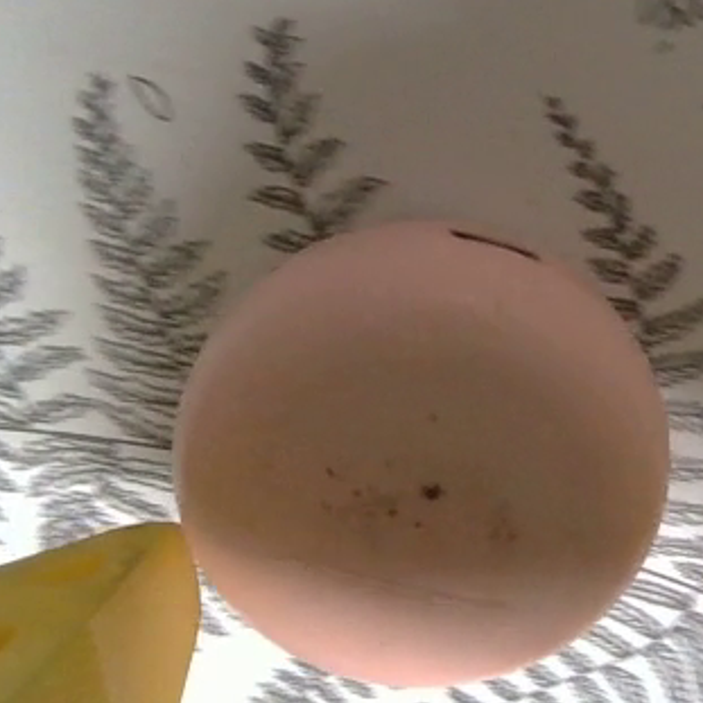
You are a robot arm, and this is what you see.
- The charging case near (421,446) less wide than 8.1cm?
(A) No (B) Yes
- B
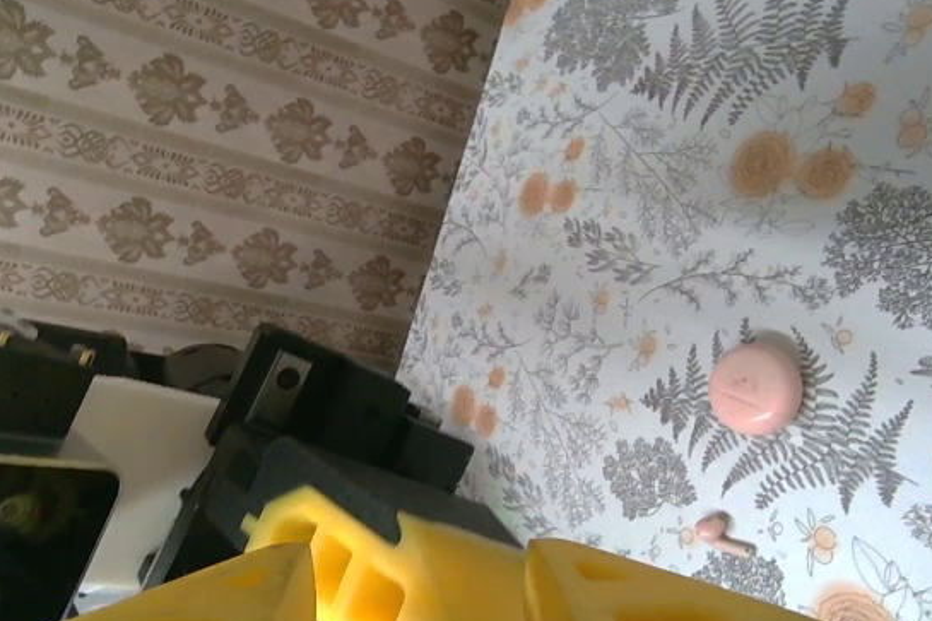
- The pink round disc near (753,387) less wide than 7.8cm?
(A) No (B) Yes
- B
